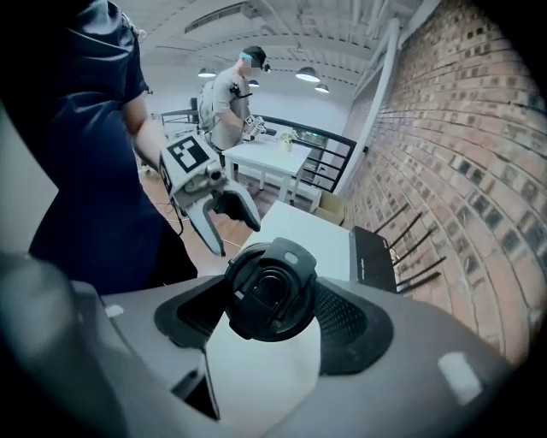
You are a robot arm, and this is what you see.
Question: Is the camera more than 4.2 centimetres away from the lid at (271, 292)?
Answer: Yes

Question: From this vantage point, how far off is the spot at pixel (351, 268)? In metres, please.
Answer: Around 0.357 metres

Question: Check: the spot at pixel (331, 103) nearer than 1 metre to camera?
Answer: No

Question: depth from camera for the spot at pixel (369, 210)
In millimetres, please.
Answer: Around 816 millimetres

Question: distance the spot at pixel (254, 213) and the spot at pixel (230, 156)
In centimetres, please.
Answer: Around 81.7 centimetres

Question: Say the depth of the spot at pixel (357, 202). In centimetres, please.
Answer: Around 108.0 centimetres

